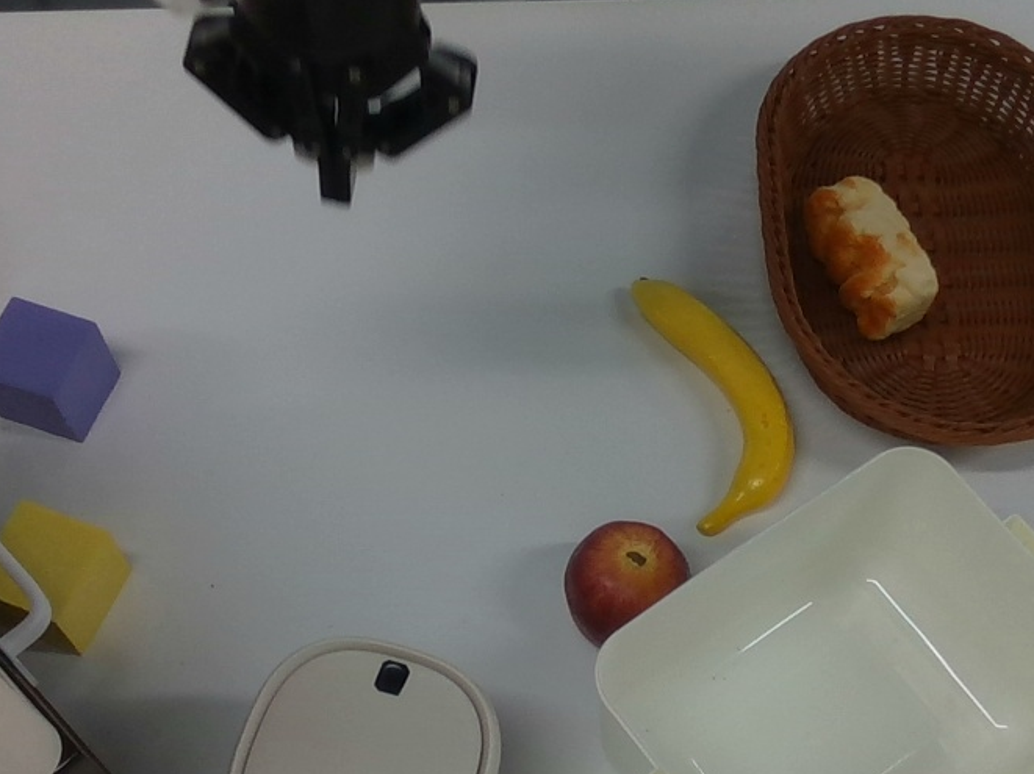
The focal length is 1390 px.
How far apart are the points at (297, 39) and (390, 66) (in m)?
0.055
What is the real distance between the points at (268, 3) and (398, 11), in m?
0.050
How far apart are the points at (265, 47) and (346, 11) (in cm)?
6.9
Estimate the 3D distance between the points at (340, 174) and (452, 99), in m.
0.083
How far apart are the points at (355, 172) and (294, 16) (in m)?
0.133
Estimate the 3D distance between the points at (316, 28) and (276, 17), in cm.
1.6
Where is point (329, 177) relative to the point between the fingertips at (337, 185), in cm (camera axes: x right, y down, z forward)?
-0.1, 0.1, -2.0
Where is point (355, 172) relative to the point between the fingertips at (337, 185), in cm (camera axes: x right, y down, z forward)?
1.2, -0.1, -2.1
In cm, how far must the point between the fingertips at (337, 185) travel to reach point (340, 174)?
2.6
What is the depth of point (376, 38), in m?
0.550
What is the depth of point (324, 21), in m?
0.533
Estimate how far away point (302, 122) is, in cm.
62.5
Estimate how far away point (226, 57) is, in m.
0.600
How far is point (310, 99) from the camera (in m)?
0.603
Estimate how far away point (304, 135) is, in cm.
63.2
